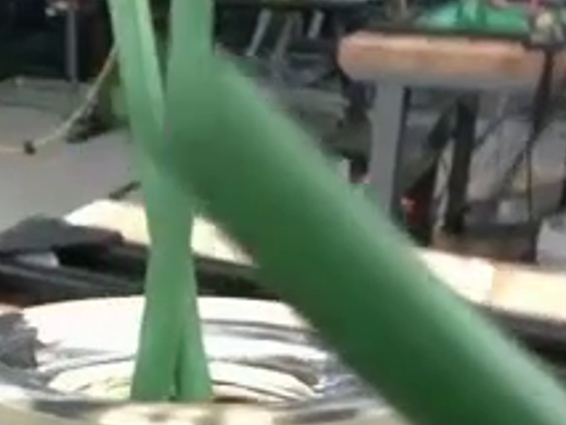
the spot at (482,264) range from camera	54.2 cm
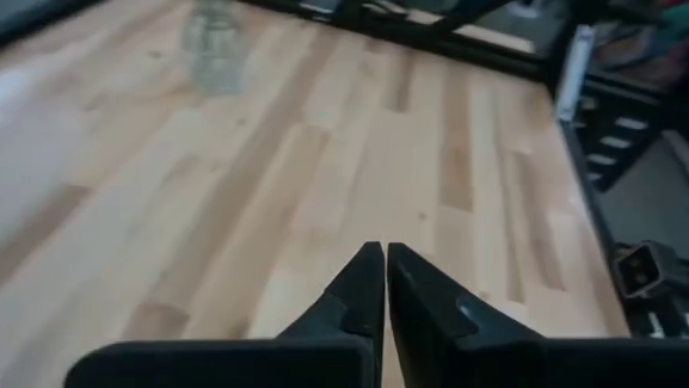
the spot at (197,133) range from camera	42.4 cm
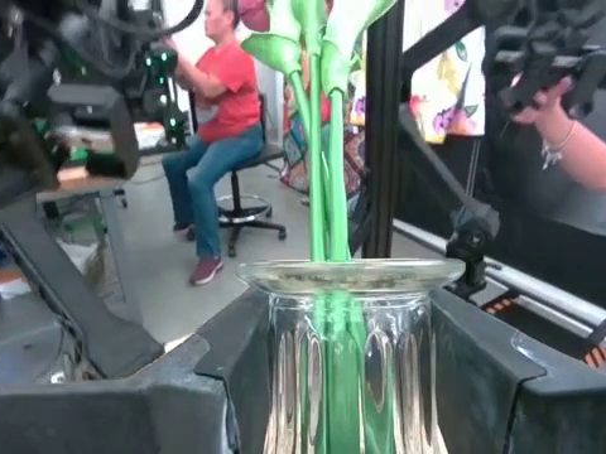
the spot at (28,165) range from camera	22.9 cm
